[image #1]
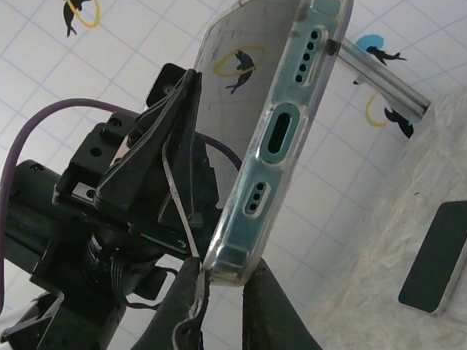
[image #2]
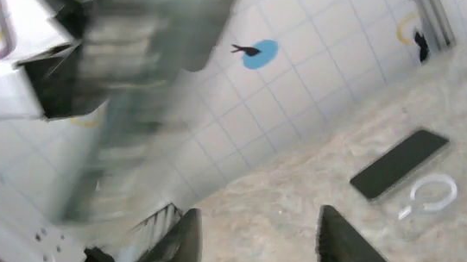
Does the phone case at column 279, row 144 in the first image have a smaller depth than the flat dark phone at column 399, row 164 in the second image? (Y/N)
Y.

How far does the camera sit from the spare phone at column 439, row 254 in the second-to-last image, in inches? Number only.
18

